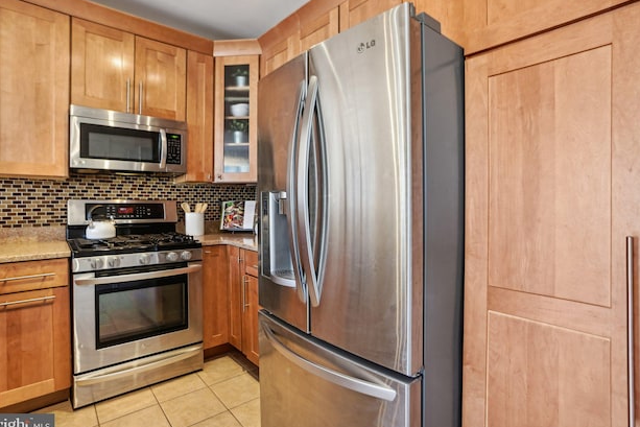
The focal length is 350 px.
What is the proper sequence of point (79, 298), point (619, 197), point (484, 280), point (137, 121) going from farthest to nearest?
1. point (137, 121)
2. point (79, 298)
3. point (484, 280)
4. point (619, 197)

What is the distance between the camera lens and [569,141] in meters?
0.96

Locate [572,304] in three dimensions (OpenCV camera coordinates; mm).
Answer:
(702, 253, 968)

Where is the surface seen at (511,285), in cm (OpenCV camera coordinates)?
(60, 23, 109)

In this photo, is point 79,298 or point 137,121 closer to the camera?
point 79,298

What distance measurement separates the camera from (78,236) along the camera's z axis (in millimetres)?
2425

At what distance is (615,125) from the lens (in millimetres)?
885

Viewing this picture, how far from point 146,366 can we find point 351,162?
77.9 inches

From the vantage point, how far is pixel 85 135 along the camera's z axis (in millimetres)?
2230

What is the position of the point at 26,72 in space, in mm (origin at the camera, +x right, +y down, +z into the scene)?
(-1749, -840, 2045)

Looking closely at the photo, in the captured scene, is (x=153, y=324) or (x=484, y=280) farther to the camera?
(x=153, y=324)

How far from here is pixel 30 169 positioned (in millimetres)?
2072

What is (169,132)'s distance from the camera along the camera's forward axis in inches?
101

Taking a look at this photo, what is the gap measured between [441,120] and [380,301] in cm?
61

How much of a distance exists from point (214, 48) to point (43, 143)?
139cm

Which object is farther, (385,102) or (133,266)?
(133,266)

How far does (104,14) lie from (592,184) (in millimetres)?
2819

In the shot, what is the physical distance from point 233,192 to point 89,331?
64.1 inches

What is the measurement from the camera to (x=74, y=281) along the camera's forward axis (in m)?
1.96

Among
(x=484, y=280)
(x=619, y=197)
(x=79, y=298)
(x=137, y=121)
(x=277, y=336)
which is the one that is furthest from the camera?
(x=137, y=121)

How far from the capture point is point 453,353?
1.20 m

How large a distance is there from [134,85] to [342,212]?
81.8 inches

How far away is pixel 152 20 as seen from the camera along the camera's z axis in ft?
8.58
